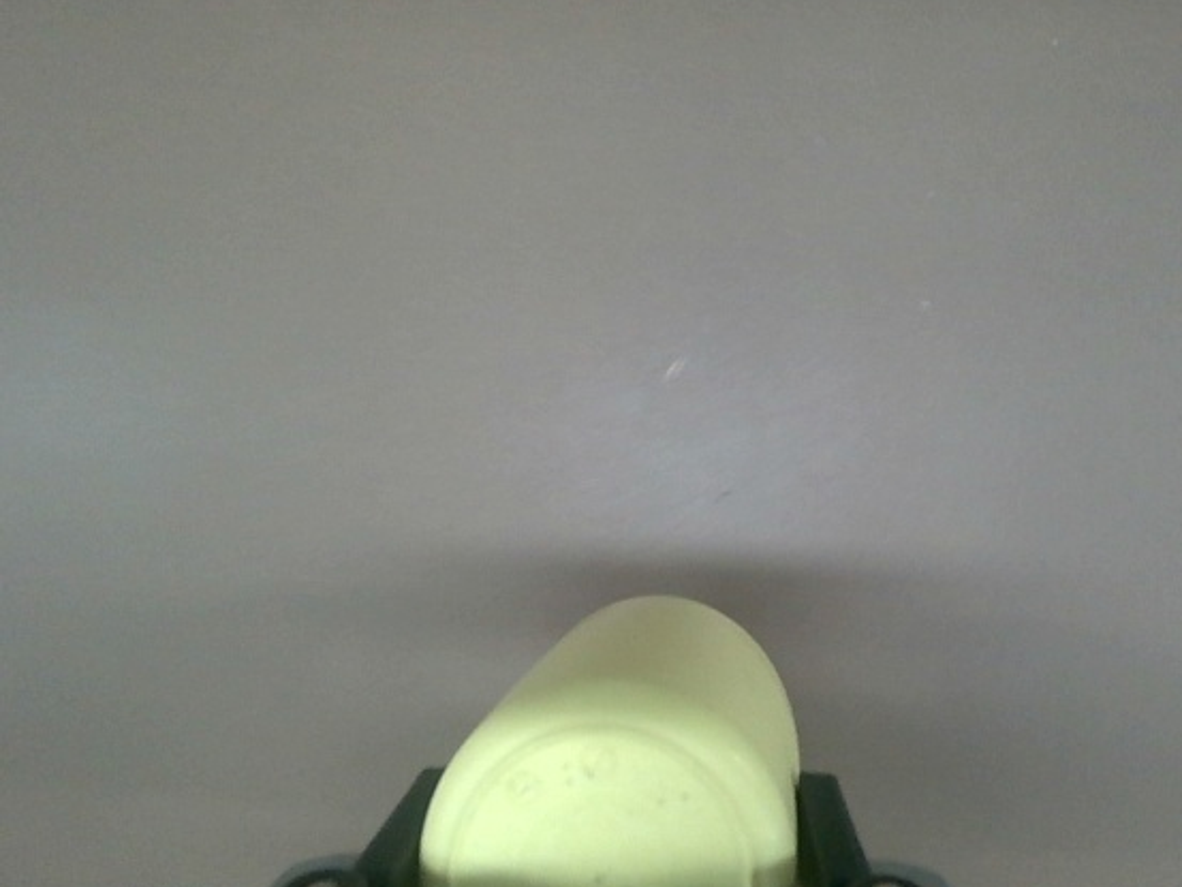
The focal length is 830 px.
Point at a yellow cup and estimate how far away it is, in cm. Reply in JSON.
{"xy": [610, 849], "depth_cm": 11.4}
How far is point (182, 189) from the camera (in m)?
0.301
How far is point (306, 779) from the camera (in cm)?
29.9
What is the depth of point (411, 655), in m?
0.298
